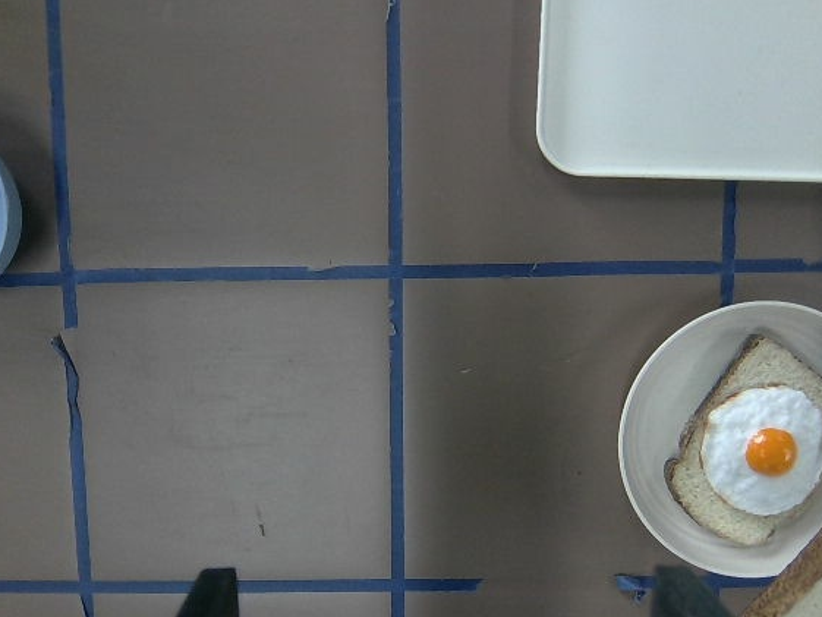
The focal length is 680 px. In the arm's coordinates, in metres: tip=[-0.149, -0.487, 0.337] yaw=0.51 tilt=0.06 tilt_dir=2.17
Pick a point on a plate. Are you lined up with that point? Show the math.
Plate: pixel (673, 381)
Spot straight below the gripper: (409, 392)
Gap right in the image ≈ 0.190 m
Gap up in the image ≈ 0.005 m
Image right, in the arm's axes = (cos(yaw), sin(yaw)) = (cos(0.51), sin(0.51)) = (0.873, 0.488)
Image up, in the arm's axes = (-sin(yaw), cos(yaw)) = (-0.488, 0.873)
Move = gap right × image right + gap up × image up = 0.190 × (0.873, 0.488) + 0.005 × (-0.488, 0.873) = (0.163, 0.097) m
Goal = tip + move = (-0.149, -0.487) + (0.163, 0.097) = (0.014, -0.390) m
Length of the move = √(0.163² + 0.097²) = 0.190 m
Lined up (within 0.02 m)? 0.190 ≥ 0.02, so no
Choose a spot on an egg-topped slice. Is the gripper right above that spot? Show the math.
Egg-topped slice: pixel (765, 444)
Spot straight below the gripper: (409, 392)
Gap right in the image ≈ 0.245 m
Gap up in the image ≈ -0.037 m
Image right, in the arm's axes = (cos(yaw), sin(yaw)) = (cos(0.51), sin(0.51)) = (0.873, 0.488)
Image up, in the arm's axes = (-sin(yaw), cos(yaw)) = (-0.488, 0.873)
Move = gap right × image right + gap up × image up = 0.245 × (0.873, 0.488) + (-0.037) × (-0.488, 0.873) = (0.232, 0.087) m
Goal = tip + move = (-0.149, -0.487) + (0.232, 0.087) = (0.083, -0.400) m
Length of the move = √(0.232² + 0.087²) = 0.248 m
Lined up (within 0.02 m)? 0.248 ≥ 0.02, so no
